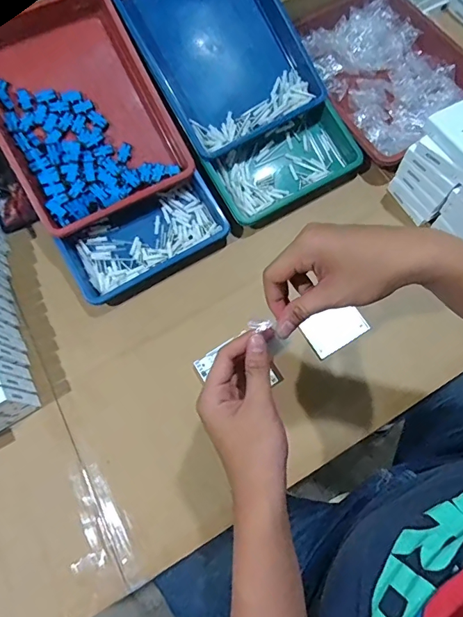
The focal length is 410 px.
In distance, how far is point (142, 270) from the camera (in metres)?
0.635

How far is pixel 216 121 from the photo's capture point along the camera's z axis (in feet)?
2.121

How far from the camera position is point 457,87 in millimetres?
661

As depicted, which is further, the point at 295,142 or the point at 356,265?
the point at 295,142

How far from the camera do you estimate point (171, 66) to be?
0.631 metres

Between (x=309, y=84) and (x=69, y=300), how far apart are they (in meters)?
0.521

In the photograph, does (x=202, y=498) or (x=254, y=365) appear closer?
(x=254, y=365)

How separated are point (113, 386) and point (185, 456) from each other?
13.9 cm

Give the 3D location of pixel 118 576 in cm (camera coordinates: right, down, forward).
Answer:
(-13.5, 32.2, 52.8)

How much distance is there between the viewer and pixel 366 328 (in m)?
0.579

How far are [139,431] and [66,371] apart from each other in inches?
5.72

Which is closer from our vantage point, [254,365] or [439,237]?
[439,237]

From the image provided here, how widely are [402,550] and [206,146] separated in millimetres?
570

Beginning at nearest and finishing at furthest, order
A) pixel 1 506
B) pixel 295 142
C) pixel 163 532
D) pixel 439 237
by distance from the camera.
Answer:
pixel 439 237, pixel 163 532, pixel 1 506, pixel 295 142

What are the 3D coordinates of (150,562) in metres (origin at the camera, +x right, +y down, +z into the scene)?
(-0.096, 0.304, 0.521)

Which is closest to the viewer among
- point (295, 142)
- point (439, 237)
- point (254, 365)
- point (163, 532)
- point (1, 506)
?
point (439, 237)

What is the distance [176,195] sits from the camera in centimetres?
65.4

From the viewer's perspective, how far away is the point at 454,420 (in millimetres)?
546

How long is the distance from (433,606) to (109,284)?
528 millimetres

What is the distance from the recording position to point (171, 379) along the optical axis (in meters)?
0.615

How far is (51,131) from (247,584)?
24.46 inches

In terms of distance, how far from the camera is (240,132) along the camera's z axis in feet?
2.128

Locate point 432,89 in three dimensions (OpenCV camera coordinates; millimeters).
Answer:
(352, -384, 671)
